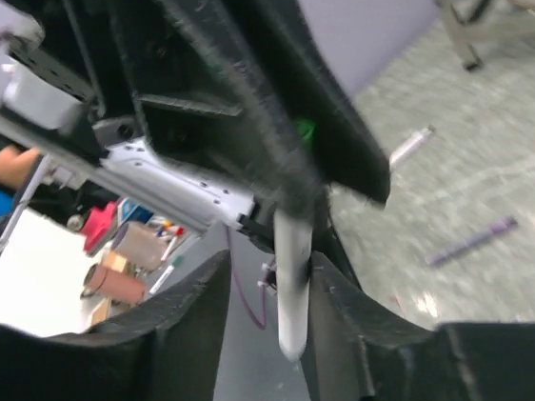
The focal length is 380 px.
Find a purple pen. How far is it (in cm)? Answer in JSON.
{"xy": [504, 226], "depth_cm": 41.1}
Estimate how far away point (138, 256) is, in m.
0.941
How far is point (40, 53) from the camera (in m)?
0.212
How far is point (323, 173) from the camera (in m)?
0.111
